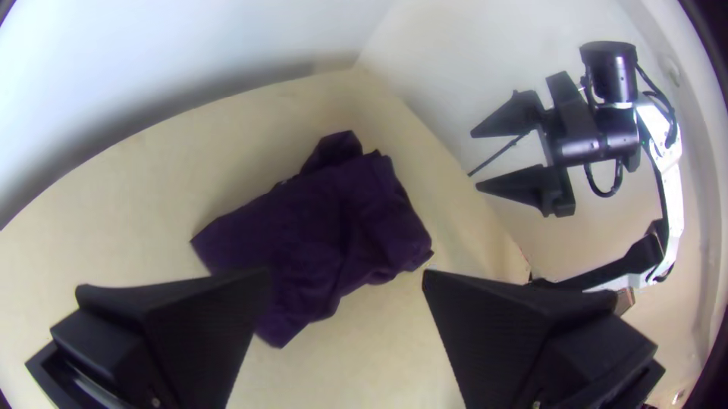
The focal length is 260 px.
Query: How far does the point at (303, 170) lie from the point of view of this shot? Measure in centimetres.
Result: 38.3 cm.
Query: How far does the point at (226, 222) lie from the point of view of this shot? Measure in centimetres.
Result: 29.3 cm.
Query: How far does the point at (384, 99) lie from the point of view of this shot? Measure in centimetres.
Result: 62.3 cm.
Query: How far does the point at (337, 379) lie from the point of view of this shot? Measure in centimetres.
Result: 28.6 cm.
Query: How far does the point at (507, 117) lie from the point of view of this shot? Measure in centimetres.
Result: 24.9 cm.
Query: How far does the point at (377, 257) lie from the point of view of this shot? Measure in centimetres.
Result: 34.6 cm.
